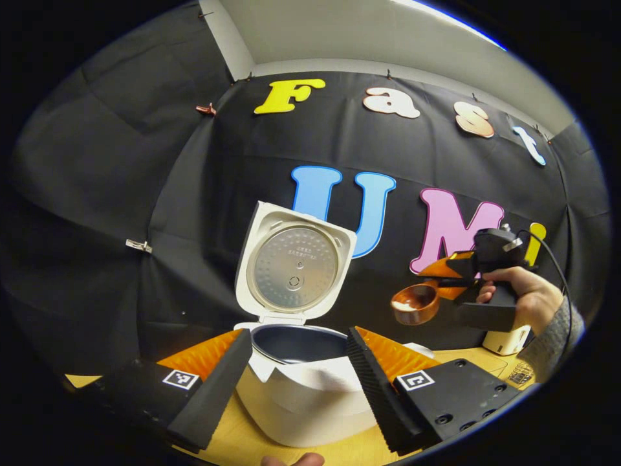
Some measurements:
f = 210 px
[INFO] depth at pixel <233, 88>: 843 millimeters
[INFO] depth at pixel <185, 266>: 607 millimeters
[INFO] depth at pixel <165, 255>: 552 millimeters
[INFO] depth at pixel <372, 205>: 621 millimeters
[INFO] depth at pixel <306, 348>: 358 millimeters
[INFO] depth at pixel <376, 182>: 625 millimeters
